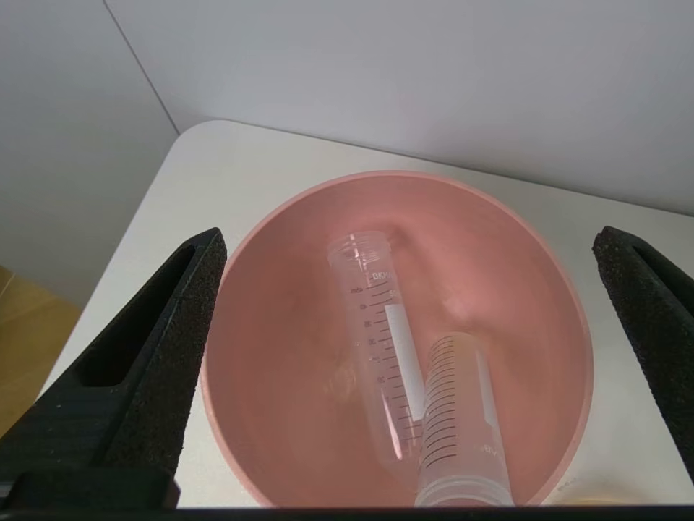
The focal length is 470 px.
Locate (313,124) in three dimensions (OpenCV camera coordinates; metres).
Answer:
(-0.021, -0.087, 0.300)

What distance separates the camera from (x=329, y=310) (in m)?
0.246

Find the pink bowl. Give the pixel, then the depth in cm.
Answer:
(404, 179), 21.1 cm

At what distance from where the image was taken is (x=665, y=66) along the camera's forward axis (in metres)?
0.198

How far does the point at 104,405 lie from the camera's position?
7.1 cm

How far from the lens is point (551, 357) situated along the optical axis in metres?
0.189

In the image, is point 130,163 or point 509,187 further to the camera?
point 130,163

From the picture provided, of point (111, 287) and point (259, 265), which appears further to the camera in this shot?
point (111, 287)

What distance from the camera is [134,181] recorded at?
1.384 ft

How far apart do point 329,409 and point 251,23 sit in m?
0.199

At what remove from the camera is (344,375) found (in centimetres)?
24.1

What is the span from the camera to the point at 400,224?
233 mm

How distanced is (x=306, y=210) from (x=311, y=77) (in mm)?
96

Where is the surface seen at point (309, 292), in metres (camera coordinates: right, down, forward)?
(-0.018, 0.016, 0.238)

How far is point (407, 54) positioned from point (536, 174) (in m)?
0.116

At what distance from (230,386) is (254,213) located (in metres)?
0.132

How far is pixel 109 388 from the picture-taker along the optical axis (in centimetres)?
7.5

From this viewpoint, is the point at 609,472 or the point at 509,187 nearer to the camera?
the point at 609,472
